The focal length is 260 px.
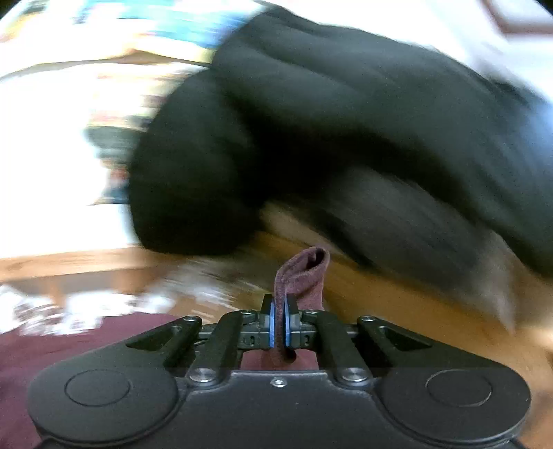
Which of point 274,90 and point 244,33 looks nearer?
point 274,90

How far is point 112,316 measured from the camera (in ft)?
1.372

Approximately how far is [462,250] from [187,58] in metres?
0.723

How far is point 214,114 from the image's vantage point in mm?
260

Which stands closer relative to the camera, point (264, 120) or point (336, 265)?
point (264, 120)

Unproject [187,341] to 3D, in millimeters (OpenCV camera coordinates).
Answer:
(-30, 34, 74)

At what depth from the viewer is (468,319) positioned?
0.206 m

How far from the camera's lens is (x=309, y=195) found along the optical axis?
0.304 metres

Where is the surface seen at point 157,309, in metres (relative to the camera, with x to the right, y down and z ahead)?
(-0.226, 0.136, 0.427)

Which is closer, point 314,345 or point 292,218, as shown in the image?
point 314,345

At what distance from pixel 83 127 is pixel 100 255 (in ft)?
1.041

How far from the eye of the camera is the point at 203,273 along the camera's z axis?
0.461 meters

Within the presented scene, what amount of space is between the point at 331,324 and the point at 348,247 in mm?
201

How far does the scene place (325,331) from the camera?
0.264ft

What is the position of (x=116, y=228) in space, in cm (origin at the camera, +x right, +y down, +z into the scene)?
(-39.4, -2.1, 53.5)

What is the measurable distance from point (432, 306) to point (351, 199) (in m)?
0.155

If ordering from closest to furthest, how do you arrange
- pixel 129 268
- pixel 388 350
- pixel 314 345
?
pixel 388 350
pixel 314 345
pixel 129 268

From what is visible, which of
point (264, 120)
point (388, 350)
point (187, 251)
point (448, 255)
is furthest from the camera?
point (187, 251)

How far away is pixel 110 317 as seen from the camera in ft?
1.337

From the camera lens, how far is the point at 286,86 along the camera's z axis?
0.204 metres

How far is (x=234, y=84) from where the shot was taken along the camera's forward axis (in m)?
0.253

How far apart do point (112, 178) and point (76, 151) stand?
12.7 cm

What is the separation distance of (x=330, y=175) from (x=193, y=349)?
0.737ft
